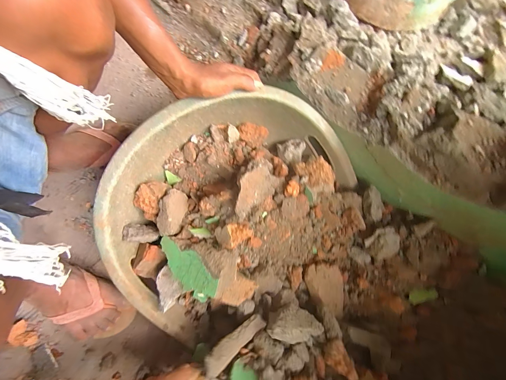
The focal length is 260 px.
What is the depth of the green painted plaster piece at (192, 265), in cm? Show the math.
Opposite edges: (164, 236), (211, 298)
Actual size ≈ 11.9 cm
Apparent size = √((211 − 164)² + (298 − 236)²) = 78 px
Depth = focal length × actual size / apparent size = 260 × 11.9 / 78 = 39.7 cm
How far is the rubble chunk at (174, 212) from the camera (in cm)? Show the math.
Opposite edges: (176, 189), (168, 236)
Actual size ≈ 8.0 cm
Apparent size = √((176 − 168)² + (236 − 189)²) = 48 px
Depth = focal length × actual size / apparent size = 260 × 8.0 / 48 = 43.3 cm
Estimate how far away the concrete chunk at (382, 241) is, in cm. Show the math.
Opposite edges: (369, 254), (398, 233)
Actual size ≈ 5.8 cm
Apparent size = √((398 − 369)² + (254 − 233)²) = 36 px
Depth = focal length × actual size / apparent size = 260 × 5.8 / 36 = 41.9 cm
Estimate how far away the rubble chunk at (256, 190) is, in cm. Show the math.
Opposite edges: (267, 160), (240, 220)
Actual size ≈ 10.4 cm
Apparent size = √((267 − 240)² + (220 − 160)²) = 66 px
Depth = focal length × actual size / apparent size = 260 × 10.4 / 66 = 41.0 cm
